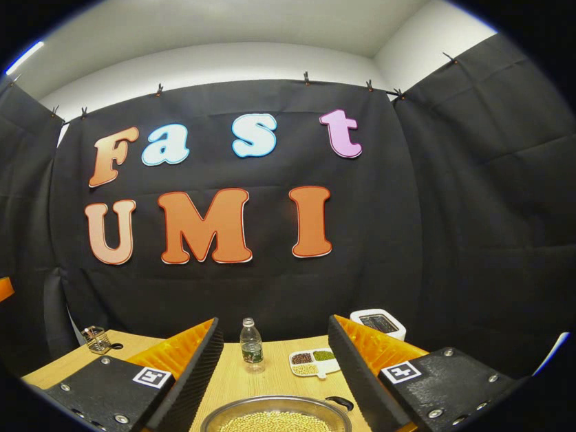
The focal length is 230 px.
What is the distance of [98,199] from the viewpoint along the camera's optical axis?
676mm

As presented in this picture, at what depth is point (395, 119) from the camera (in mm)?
1071

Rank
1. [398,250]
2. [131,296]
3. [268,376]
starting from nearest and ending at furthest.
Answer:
[268,376], [131,296], [398,250]

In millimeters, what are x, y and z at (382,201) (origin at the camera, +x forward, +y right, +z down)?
(938, 430, -79)

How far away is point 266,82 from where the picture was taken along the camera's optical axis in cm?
101.9

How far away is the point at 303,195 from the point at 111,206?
815 mm

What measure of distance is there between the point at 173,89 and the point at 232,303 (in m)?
1.28

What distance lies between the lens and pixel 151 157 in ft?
2.61

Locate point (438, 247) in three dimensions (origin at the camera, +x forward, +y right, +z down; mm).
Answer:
(846, 705, 159)

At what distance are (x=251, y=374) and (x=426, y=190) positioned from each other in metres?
1.15

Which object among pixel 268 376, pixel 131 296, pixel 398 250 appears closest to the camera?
pixel 268 376

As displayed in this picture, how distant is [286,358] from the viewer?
0.58 meters

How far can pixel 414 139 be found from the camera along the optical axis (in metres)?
1.03

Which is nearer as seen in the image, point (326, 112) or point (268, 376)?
point (268, 376)

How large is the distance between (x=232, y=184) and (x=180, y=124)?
0.44 metres

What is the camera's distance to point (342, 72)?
128.2 centimetres

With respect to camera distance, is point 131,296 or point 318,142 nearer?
point 131,296

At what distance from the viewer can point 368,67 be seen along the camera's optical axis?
135.6cm

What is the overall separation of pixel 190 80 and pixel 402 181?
52.88 inches

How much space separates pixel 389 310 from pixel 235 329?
0.69 meters

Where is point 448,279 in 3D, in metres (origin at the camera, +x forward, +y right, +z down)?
(0.736, 0.709, 0.302)

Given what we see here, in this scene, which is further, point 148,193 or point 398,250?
point 398,250

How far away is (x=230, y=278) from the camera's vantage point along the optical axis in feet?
2.58
